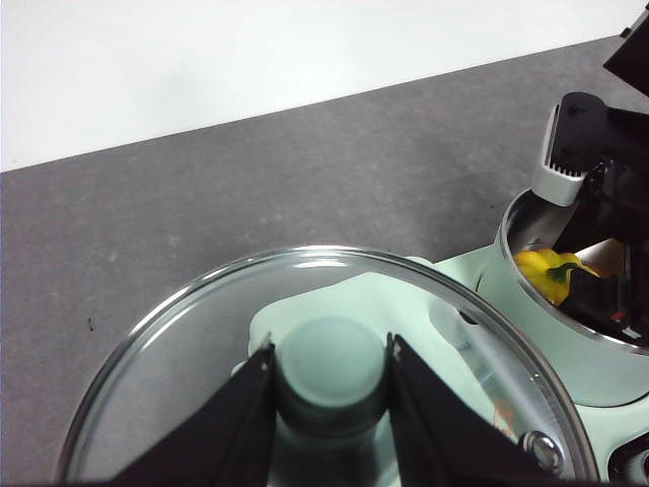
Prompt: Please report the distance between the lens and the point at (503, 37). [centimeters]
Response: Its depth is about 76.4cm.

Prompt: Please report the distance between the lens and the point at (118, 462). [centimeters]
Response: Its depth is about 14.4cm.

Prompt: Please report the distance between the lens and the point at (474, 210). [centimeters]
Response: Its depth is about 55.7cm.

